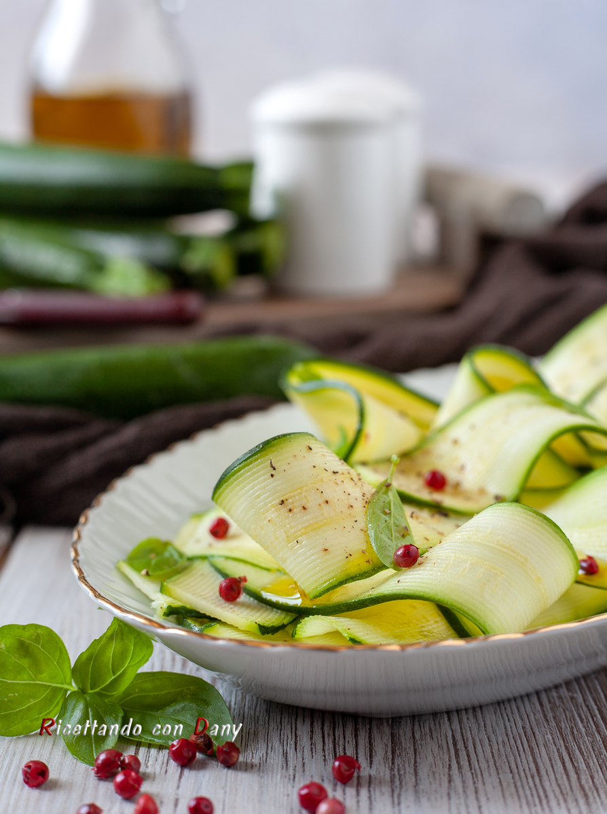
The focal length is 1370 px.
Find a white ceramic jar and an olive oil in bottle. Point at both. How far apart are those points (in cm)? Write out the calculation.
White ceramic jar: pixel (328, 184), depth ≈ 61.4 cm
Olive oil in bottle: pixel (115, 122), depth ≈ 66.0 cm
Offset across the image ≈ 10.9 cm
Depth offset = 66.0 − 61.4 = 4.6 cm
Total distance = √(offset across the image² + depth offset²) = √(10.9² + 4.6²) = 11.8 cm
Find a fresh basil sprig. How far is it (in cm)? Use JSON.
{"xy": [172, 707], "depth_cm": 32.4}
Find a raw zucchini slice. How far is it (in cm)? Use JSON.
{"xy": [464, 574], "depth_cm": 30.7}
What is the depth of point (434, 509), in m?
0.352
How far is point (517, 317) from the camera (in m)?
0.534
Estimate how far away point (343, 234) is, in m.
0.620
